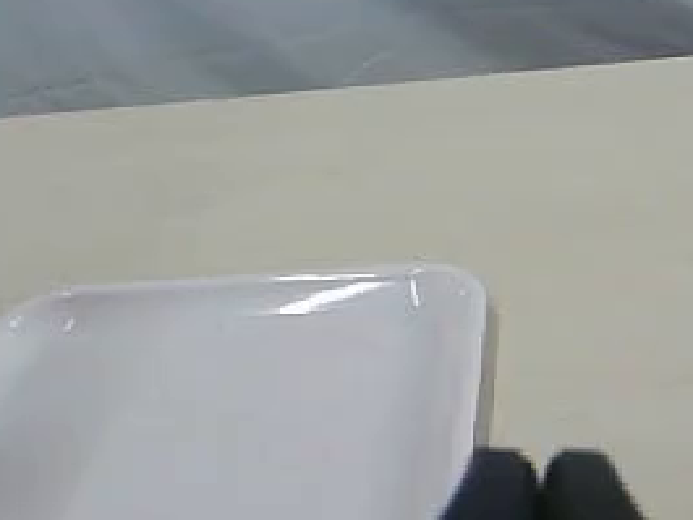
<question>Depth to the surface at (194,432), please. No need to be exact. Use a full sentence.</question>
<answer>The depth of the surface at (194,432) is 46 centimetres.</answer>
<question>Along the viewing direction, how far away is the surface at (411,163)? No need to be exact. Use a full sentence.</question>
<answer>From where the picture was taken, the surface at (411,163) is about 61 centimetres away.</answer>
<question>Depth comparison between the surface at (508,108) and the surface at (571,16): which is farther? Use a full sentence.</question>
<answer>In terms of distance to the camera, between the surface at (508,108) and the surface at (571,16) the larger belongs to the surface at (571,16).</answer>
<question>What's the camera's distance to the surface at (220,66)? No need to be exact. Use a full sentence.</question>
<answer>The surface at (220,66) appears at a camera distance of 82 centimetres.</answer>
